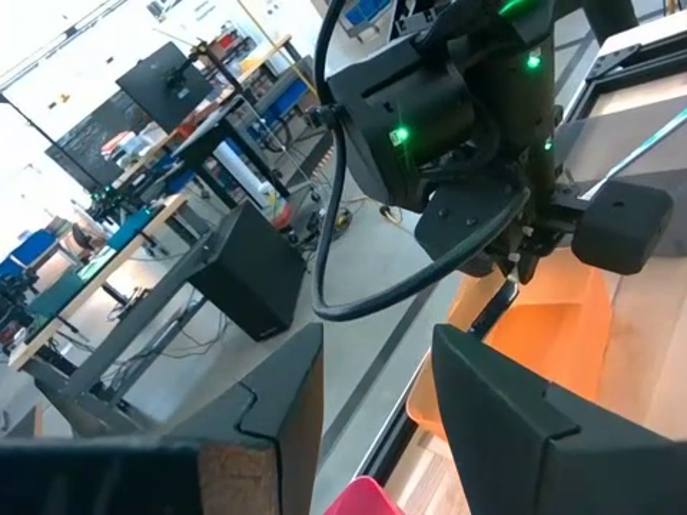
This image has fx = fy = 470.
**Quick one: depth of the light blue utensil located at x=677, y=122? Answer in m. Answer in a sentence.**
The camera depth at the light blue utensil located at x=677, y=122 is 0.42 meters.

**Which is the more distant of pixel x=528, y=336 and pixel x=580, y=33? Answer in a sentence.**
Of pixel x=528, y=336 and pixel x=580, y=33, the one with the larger depth is pixel x=580, y=33.

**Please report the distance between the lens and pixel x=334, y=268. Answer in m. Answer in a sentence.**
Pixel x=334, y=268 sits 2.95 meters from the camera.

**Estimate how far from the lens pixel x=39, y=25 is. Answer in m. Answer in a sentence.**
Relative to the camera, pixel x=39, y=25 sits at a depth of 3.75 meters.

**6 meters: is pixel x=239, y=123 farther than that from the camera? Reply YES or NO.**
NO

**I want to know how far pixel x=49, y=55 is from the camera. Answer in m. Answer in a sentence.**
Pixel x=49, y=55 lies at roughly 3.69 meters from the camera.

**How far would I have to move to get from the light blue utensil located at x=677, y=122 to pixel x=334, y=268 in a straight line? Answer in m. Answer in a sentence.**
Pixel x=334, y=268 lies at a distance from the light blue utensil located at x=677, y=122 of about 2.56 meters.

